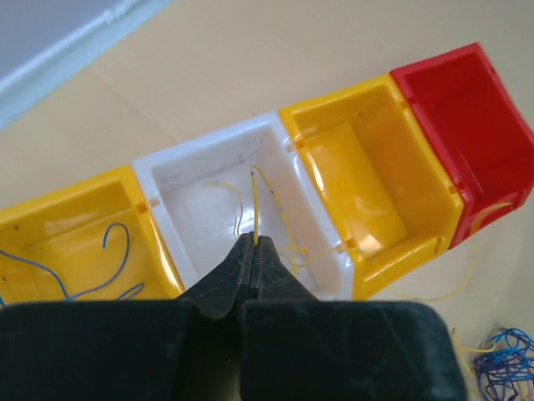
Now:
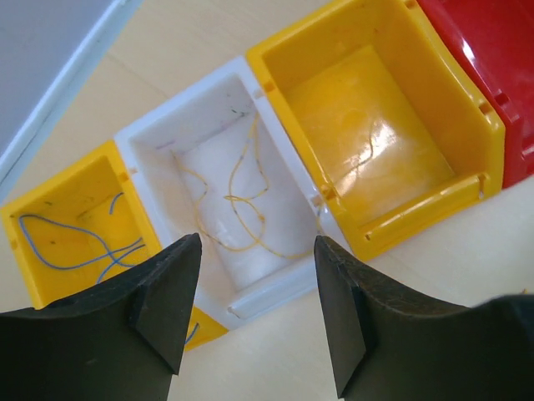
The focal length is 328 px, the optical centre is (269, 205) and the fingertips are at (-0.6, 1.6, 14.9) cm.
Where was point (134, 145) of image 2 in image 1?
[155, 175]
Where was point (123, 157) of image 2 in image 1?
[142, 186]
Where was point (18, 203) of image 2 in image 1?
out of view
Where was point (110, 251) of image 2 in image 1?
[69, 294]
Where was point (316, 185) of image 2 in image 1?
[340, 235]
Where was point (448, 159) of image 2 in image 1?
[405, 222]
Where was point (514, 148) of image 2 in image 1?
[464, 219]
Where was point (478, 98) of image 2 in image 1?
[447, 183]
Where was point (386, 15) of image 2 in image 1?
[377, 106]
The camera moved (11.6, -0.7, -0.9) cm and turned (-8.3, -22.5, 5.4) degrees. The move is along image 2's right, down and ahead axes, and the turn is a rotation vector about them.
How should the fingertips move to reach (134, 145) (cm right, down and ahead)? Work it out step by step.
Same point in image 1: (155, 175)
Lens distortion: small
Corrected for the turn = (155, 175) rotated by (8.3, 22.5, -5.4) degrees = (283, 133)
Parallax in x = 283 - 134 = 149 px
Pixels from centre = 283 - 269 = 14 px
Depth = (focal length × move right - pixels from centre × move ahead) / parallax = (328 × 11.6 - 14 × (-0.9)) / 149 = (3804.8 - (-12.6)) / 149 = 3817.4 / 149 = 25.6 cm
Right of the camera = (x - centre x) × depth / focal length = (134 - 269) × 25.6 / 328 = -10.5 cm
Down from the camera = (y - centre y) × depth / focal length = (145 - 205) × 25.6 / 328 = -4.7 cm
Offset = (right, down, depth) - fingertips = (-10.5, -4.7, 25.6) - (-0.6, 1.6, 14.9) = (-9.9, -6.3, 10.7) cm
If I closed now, would that point be between the fingertips? no
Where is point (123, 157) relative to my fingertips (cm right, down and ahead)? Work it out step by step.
Same point in image 1: (142, 186)
Lens distortion: small
Corrected for the turn = (142, 186) rotated by (8.3, 22.5, -5.4) degrees = (272, 146)
Parallax in x = 272 - 123 = 149 px
Pixels from centre = 272 - 269 = 3 px
Depth = (focal length × move right - pixels from centre × move ahead) / parallax = (328 × 11.6 - 3 × (-0.9)) / 149 = (3804.8 - (-2.7)) / 149 = 3807.5 / 149 = 25.6 cm
Right of the camera ≈ -11.5 cm
Down from the camera ≈ -3.7 cm
Offset = (right, down, depth) - fingertips = (-11.5, -3.7, 25.6) - (-0.6, 1.6, 14.9) = (-10.9, -5.3, 10.7) cm
If I closed now, would that point be between the fingertips? no
